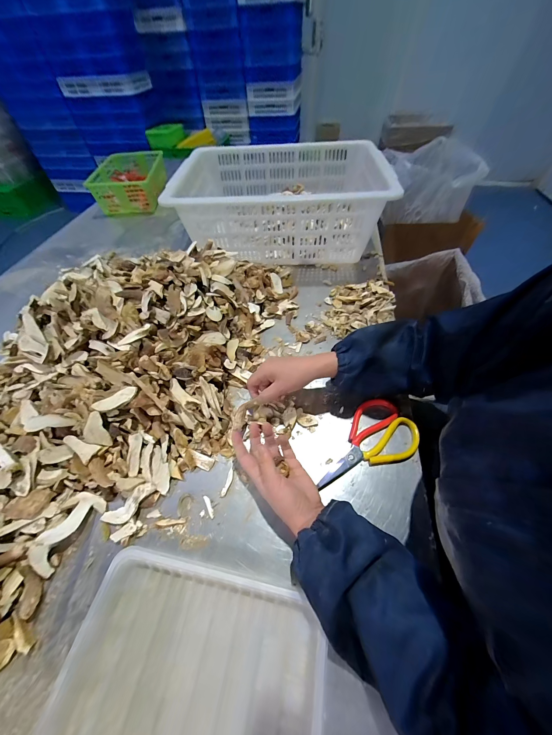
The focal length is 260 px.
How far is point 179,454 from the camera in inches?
16.22

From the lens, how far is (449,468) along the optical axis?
0.259m

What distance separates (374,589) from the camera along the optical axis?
27.5 centimetres

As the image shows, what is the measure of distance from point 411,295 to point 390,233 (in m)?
0.528

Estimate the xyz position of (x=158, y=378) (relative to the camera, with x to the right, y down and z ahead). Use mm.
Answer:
(-191, 18, 421)

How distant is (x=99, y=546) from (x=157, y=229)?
969mm

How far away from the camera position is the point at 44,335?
18.30 inches

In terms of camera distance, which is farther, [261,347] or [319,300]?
[319,300]

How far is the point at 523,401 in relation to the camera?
22.0 cm

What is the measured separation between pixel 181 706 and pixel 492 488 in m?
0.380

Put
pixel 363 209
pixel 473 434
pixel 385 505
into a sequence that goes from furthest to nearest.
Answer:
pixel 363 209
pixel 385 505
pixel 473 434

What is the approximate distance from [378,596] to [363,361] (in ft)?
0.899

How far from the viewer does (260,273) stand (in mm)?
628

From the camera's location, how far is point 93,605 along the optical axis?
298mm

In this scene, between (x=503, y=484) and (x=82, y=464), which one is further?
(x=82, y=464)

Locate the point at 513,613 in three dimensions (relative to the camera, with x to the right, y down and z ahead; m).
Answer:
(0.163, 0.169, 0.177)

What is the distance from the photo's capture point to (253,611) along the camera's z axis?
11.97 inches

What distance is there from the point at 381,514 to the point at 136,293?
0.530m

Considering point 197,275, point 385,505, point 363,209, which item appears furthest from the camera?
point 363,209

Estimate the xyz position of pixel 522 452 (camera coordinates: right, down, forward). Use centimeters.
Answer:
(19.5, 6.7, 20.4)

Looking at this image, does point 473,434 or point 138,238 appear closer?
point 473,434

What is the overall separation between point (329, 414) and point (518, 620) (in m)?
0.303

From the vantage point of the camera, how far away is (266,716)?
263 mm
